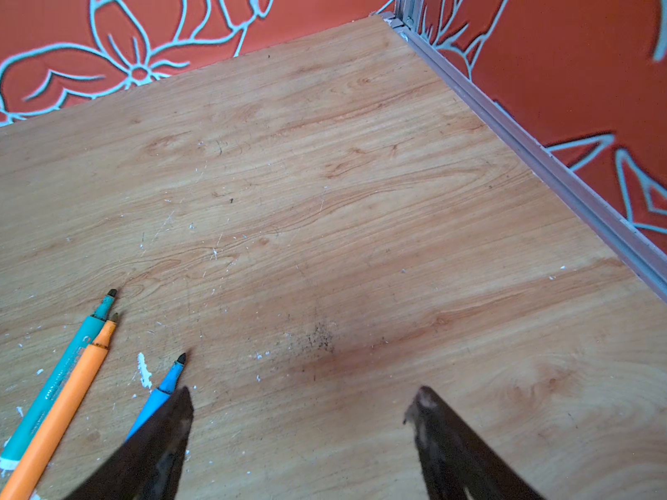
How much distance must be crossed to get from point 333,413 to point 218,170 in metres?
0.254

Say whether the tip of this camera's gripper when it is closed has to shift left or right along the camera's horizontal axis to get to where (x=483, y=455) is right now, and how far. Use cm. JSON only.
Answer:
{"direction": "right", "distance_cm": 4.6}

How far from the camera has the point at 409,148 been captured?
30.6 cm

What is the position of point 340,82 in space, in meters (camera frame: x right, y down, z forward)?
(0.008, -0.210, 0.372)

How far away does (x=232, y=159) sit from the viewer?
0.311 meters

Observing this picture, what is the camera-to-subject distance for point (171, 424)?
76 millimetres

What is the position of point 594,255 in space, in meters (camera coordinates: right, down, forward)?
(0.199, 0.004, 0.242)

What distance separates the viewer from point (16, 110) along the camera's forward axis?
38.8 centimetres

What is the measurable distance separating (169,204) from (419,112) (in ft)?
0.977

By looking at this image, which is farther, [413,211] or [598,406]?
[413,211]

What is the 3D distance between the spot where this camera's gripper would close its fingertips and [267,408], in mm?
117

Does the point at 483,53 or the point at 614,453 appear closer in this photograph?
the point at 614,453

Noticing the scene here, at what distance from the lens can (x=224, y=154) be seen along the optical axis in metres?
0.316

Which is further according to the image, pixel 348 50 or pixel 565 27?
pixel 348 50

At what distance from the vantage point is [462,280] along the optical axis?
0.234m

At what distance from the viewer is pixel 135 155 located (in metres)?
0.324

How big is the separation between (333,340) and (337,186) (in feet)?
0.471

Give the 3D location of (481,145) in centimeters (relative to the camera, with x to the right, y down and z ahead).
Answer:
(14.9, -10.1, 30.3)

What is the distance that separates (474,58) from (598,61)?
0.528 feet

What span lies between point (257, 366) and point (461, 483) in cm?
16.0

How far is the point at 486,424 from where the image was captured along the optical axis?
188mm

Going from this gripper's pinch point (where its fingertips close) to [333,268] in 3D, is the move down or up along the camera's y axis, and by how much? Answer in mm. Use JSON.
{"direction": "up", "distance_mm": 33}

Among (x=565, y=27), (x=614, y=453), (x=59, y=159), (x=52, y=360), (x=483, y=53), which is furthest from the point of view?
(x=483, y=53)

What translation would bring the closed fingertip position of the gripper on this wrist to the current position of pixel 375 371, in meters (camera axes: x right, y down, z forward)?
(0.040, 0.032, 0.108)

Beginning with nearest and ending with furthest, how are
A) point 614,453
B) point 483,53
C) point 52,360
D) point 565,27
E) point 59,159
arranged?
point 614,453, point 52,360, point 565,27, point 59,159, point 483,53

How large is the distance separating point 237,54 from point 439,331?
1.628 ft

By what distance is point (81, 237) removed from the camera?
0.266 meters
